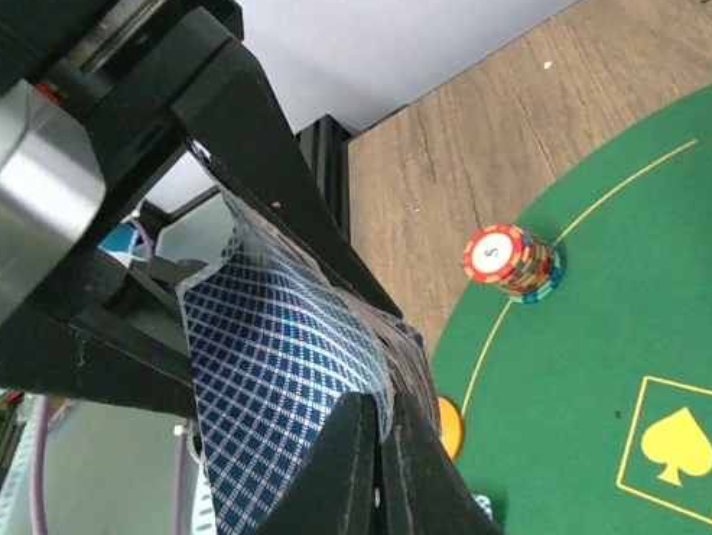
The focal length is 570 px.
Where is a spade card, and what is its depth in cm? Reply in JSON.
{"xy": [675, 467], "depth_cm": 25.6}
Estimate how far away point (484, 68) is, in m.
0.50
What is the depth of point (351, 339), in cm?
11.4
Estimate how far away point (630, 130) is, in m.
0.36
